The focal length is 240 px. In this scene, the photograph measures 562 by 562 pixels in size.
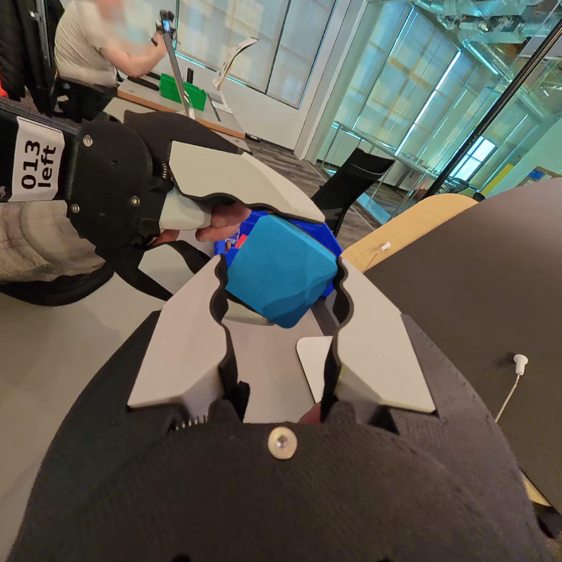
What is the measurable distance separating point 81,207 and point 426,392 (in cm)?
19.5

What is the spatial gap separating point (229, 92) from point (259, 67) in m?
0.673

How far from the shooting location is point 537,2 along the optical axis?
2.615 meters

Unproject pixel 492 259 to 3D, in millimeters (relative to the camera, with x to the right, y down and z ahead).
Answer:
(276, -28, 308)

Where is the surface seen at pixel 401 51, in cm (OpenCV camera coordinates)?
(222.4, -425.5, 436.4)

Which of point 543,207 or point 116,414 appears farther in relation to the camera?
point 543,207

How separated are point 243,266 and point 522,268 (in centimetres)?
35.9

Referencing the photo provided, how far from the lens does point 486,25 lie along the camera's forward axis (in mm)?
3487

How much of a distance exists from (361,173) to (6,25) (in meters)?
2.055

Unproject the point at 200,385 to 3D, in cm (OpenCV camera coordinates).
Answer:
(-2.2, 2.9, 6.5)

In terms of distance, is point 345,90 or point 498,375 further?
point 345,90

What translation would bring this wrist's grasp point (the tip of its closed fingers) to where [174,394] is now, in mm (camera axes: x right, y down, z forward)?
(-29, 45, -90)

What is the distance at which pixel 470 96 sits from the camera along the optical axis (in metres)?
4.953

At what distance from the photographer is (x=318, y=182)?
423.7 cm

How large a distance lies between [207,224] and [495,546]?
0.613ft

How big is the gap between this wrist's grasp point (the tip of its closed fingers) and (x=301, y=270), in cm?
2.9

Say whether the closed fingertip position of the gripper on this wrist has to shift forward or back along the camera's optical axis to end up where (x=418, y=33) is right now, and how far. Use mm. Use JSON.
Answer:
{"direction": "forward", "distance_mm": 4108}

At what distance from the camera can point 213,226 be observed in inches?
7.50

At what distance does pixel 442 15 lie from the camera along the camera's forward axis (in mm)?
3658

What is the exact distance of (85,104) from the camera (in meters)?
1.646

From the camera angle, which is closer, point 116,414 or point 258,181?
point 116,414

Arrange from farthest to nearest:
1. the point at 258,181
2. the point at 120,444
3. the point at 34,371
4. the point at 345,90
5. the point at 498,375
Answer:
the point at 345,90, the point at 34,371, the point at 498,375, the point at 258,181, the point at 120,444

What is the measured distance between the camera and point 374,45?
4.189 meters

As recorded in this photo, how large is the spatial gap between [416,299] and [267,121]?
17.314 ft

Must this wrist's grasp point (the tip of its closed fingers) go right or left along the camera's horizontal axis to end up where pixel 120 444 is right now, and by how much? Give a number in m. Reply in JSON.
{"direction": "left", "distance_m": 0.036}

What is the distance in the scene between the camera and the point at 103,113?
13.4 centimetres

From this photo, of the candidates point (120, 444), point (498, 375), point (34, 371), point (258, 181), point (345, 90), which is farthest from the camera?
point (345, 90)
